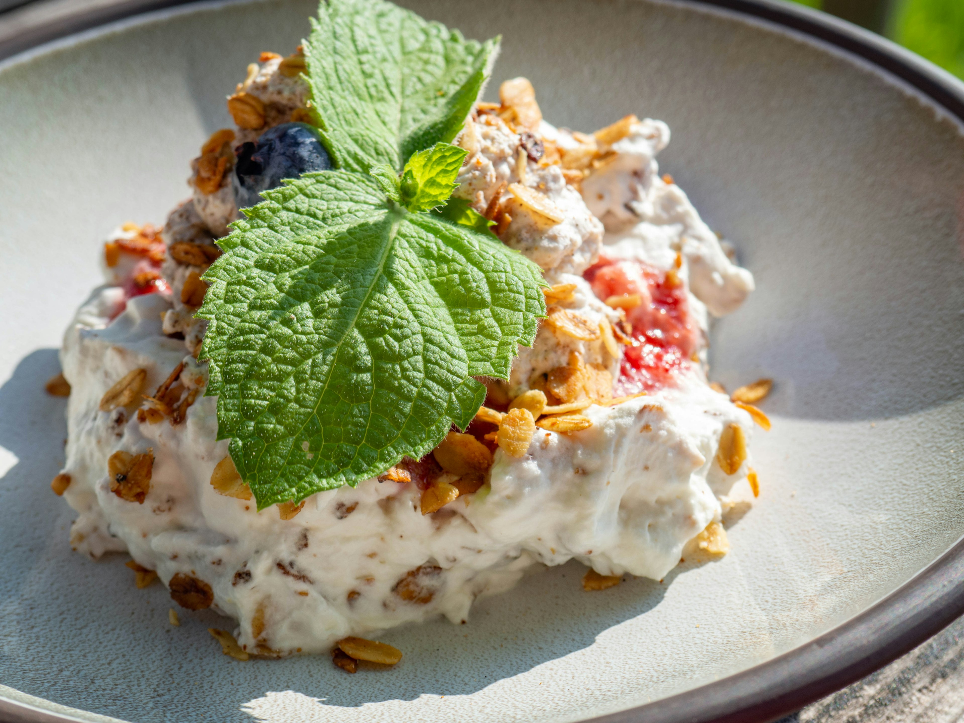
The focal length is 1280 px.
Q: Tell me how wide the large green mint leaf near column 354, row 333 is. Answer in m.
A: 0.040 meters.
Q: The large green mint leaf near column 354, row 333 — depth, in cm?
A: 15.4 centimeters.
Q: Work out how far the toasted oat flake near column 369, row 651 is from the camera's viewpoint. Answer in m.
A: 0.166 meters.
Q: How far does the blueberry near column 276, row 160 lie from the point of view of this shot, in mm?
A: 173 millimeters.
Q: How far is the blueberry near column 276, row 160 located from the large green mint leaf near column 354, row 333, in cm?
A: 3.3 centimeters.
